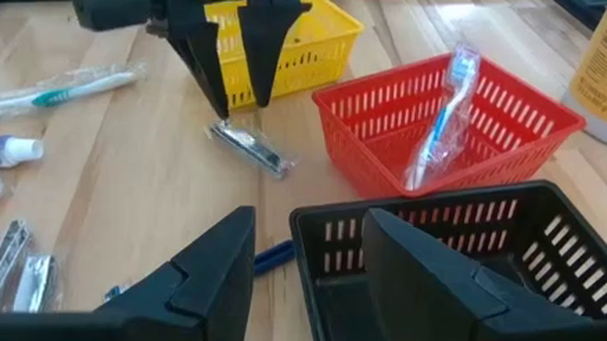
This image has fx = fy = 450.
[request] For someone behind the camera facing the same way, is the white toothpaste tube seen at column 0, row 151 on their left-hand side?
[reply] yes
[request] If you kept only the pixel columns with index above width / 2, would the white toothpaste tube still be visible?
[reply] no
